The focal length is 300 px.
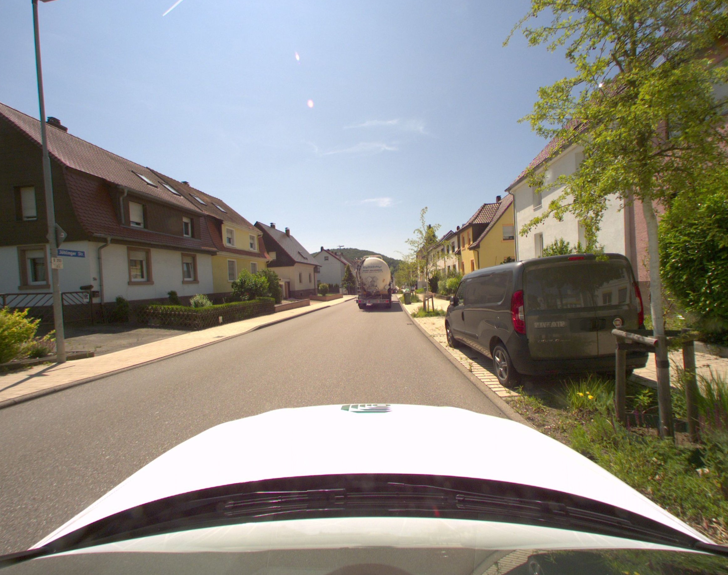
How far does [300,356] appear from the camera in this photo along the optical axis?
7.16 meters

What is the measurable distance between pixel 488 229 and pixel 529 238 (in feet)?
32.6

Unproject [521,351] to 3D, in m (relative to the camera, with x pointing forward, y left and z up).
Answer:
(4.05, -2.08, -0.84)

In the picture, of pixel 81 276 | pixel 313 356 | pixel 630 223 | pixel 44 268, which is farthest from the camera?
pixel 44 268

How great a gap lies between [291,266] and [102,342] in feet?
89.6

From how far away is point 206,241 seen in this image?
20.0 meters

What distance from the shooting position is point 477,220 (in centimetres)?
2862

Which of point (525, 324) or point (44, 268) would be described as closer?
point (525, 324)

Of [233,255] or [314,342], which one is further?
[233,255]

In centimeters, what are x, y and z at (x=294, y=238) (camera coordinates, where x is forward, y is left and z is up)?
(4895, 1123, 775)

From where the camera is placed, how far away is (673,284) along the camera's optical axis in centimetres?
555

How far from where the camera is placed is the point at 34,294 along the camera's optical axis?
10415 millimetres

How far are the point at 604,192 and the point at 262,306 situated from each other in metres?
18.0

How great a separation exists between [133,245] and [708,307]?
1880cm

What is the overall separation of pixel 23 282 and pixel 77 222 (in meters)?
3.72

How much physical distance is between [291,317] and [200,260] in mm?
7790

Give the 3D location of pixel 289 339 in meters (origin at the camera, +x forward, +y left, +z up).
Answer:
(9.83, 2.41, -1.67)

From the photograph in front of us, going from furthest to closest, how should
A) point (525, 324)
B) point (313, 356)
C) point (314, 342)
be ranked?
point (314, 342) > point (313, 356) > point (525, 324)

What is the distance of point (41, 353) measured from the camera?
6970 mm

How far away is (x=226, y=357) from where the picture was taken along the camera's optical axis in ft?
24.0

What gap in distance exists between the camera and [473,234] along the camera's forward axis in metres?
28.6

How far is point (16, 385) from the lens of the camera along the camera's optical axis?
507 centimetres

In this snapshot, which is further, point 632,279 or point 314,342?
point 314,342
